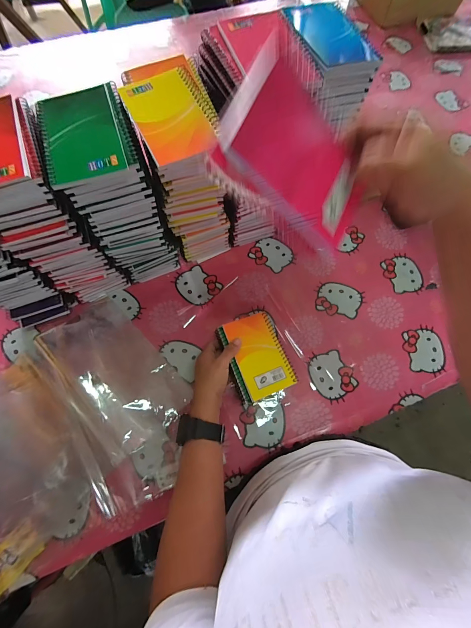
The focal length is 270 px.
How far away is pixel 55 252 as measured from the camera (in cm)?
39.1

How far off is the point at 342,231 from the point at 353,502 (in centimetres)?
49.4

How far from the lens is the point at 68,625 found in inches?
39.25

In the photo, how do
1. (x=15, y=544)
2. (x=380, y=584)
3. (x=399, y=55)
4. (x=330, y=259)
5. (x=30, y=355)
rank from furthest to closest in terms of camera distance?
1. (x=399, y=55)
2. (x=330, y=259)
3. (x=30, y=355)
4. (x=15, y=544)
5. (x=380, y=584)

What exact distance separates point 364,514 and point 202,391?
242 millimetres

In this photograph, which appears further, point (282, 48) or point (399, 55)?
point (399, 55)

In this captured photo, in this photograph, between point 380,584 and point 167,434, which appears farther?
point 167,434

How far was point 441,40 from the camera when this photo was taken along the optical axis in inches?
32.10

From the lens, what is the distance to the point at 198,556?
292 mm

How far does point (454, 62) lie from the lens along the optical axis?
77.8 centimetres

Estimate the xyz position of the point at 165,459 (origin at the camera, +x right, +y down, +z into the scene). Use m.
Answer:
(-0.110, 0.230, 0.430)

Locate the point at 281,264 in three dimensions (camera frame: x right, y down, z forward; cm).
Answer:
(9.2, -9.9, 54.9)

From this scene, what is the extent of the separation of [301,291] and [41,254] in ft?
1.405

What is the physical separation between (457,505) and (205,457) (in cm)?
25.6

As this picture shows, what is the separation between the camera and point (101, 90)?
319 mm

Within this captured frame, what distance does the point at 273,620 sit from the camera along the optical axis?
0.536ft

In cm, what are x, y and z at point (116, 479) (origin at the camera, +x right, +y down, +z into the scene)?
(-18.0, 25.0, 41.3)

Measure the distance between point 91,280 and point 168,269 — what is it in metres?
0.135

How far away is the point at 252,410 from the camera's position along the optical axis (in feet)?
1.503

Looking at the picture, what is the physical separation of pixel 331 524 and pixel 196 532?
6.72 inches

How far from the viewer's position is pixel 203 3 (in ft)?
4.773

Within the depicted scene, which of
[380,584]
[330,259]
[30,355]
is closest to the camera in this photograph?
[380,584]
